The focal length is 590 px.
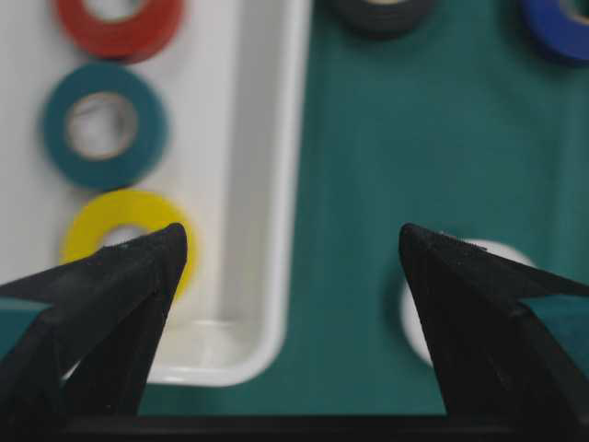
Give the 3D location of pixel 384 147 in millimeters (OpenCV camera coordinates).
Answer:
(54, -43, 348)

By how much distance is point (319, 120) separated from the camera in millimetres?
350

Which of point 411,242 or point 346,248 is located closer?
point 411,242

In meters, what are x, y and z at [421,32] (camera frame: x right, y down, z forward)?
(0.075, -0.111, 0.346)

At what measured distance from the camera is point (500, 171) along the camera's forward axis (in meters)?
0.344

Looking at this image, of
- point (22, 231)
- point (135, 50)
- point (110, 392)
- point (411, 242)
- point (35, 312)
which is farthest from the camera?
point (22, 231)

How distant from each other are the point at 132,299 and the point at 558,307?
85 millimetres

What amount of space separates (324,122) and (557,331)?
27.0cm

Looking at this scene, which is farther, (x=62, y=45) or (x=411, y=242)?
(x=62, y=45)

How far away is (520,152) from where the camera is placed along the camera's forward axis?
34.4 cm

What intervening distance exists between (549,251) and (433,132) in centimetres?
9.7

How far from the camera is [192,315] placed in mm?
351

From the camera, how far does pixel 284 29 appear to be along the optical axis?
0.325m

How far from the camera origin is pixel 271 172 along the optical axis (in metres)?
0.325

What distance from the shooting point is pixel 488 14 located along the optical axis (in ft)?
1.128

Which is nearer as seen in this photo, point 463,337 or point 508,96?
point 463,337

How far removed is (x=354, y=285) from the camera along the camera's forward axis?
35.0 cm

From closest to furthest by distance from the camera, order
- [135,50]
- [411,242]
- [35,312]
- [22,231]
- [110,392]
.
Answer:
[35,312] < [110,392] < [411,242] < [135,50] < [22,231]

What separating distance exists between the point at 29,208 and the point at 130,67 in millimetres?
106

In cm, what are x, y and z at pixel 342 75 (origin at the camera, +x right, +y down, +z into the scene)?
(2.9, -8.6, 34.9)

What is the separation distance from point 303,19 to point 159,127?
0.099 m

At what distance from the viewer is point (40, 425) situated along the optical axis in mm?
91

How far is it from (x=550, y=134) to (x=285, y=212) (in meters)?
0.164
